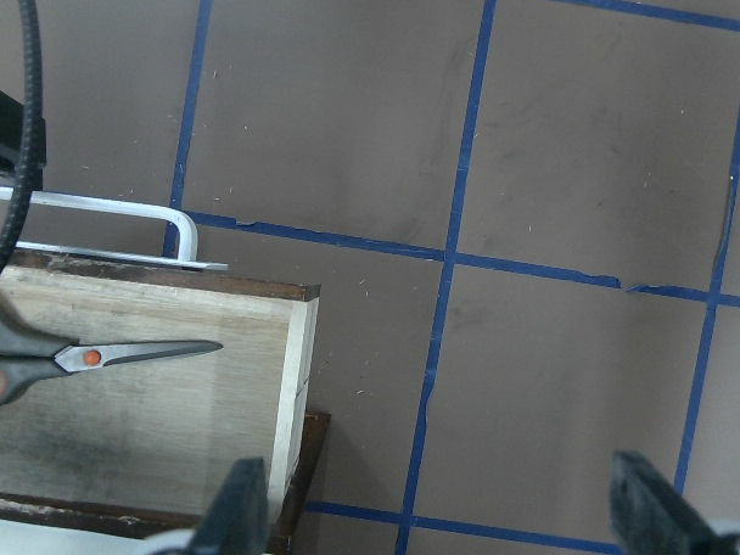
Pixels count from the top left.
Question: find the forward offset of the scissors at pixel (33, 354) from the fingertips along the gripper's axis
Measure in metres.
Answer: around 0.15 m

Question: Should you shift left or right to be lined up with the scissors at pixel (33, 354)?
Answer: left

